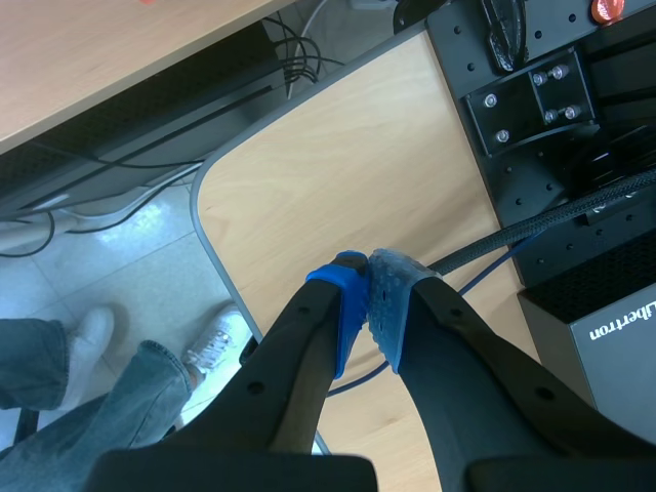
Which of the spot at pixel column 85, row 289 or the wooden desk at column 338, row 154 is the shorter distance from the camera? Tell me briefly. Going with the wooden desk at column 338, row 154.
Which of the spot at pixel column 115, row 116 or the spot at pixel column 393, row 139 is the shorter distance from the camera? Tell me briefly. Going with the spot at pixel column 393, row 139.
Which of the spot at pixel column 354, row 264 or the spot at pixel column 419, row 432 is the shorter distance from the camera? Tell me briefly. Going with the spot at pixel column 354, row 264.
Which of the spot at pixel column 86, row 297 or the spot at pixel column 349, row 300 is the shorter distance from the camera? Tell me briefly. Going with the spot at pixel column 349, row 300.
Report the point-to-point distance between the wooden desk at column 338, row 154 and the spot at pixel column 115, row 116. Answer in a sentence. It comes to 305 millimeters.
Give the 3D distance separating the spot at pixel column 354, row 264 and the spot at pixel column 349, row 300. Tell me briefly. Approximately 13 millimeters.
